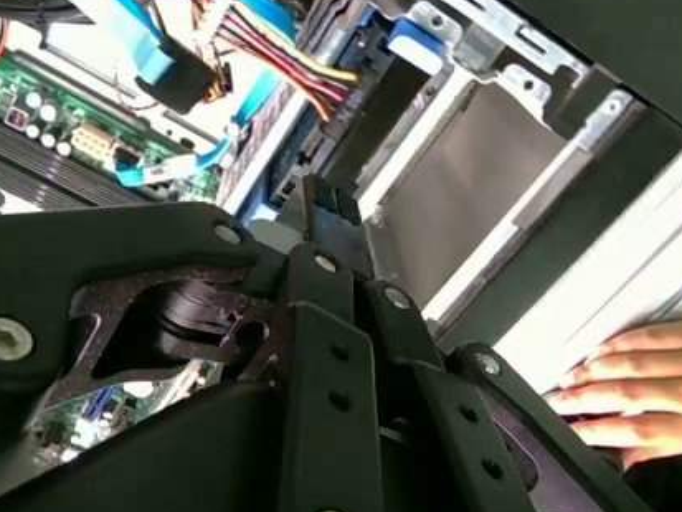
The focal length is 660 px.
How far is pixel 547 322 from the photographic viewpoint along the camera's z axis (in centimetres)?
46.0

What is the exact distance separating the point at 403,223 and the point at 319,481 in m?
0.297

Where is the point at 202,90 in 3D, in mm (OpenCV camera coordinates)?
(-34, -41, 160)

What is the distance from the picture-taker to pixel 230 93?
1.147 feet

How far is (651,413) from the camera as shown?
439 mm

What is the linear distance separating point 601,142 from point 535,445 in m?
0.128

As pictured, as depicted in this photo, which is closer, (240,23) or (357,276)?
(357,276)

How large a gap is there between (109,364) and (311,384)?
0.118 ft

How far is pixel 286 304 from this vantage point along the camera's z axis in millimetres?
107

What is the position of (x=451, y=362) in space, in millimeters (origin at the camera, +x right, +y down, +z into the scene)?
(21, 20, 127)

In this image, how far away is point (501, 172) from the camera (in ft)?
0.938

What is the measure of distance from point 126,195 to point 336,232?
251 millimetres

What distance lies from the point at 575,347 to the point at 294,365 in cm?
42.4

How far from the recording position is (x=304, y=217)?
150mm

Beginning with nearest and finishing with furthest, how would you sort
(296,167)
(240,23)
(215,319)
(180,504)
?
(180,504) < (215,319) < (240,23) < (296,167)

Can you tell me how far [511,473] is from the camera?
0.293 feet

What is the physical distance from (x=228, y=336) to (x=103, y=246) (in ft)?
0.103

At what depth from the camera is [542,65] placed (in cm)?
19.8

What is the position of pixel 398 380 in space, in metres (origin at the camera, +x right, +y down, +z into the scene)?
(0.009, 0.020, 0.108)

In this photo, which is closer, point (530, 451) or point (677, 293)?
point (530, 451)

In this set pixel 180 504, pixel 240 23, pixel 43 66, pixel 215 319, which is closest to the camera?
pixel 180 504

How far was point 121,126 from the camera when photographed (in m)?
0.353

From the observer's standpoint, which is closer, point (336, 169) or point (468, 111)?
point (336, 169)
